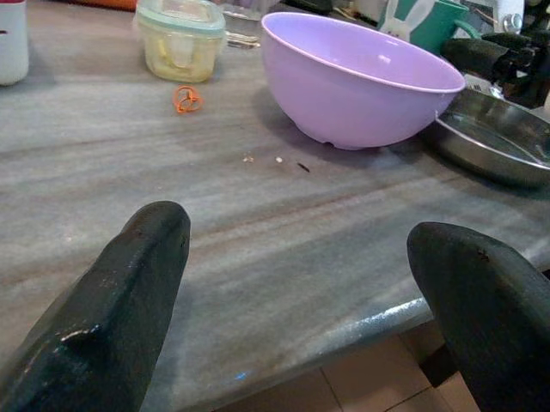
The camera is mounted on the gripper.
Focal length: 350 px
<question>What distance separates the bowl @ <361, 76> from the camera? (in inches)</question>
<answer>7.5</answer>
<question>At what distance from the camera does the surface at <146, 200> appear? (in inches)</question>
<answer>6.7</answer>
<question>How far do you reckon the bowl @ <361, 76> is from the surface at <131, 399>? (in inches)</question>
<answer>7.0</answer>
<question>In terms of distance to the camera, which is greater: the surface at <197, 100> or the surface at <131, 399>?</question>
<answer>surface at <197, 100></answer>
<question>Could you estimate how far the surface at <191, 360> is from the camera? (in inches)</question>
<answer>4.6</answer>
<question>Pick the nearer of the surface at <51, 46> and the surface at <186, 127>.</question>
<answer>surface at <186, 127></answer>
